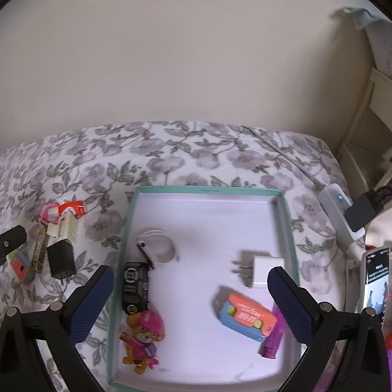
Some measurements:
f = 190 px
Query: Give me the range from the camera to the teal-rimmed tray at (207, 189).
1. 21.4 inches 2. 11.2 inches
Result: 2. 11.2 inches
Query: Give me the range from the camera to the orange-and-blue toy at (246, 315).
1. 14.9 inches 2. 21.8 inches 3. 10.2 inches 4. 7.0 inches
Result: 4. 7.0 inches
Query: Give me the range from the camera to the black toy car at (135, 284).
1. 7.7 inches 2. 13.1 inches
Result: 1. 7.7 inches
Query: Give me the range from the camera to the point at (156, 92).
1. 16.2 inches 2. 9.7 inches 3. 26.9 inches
Result: 1. 16.2 inches
Query: Give me the range from the camera to the purple lighter at (273, 337).
1. 6.5 inches 2. 11.1 inches
Result: 1. 6.5 inches
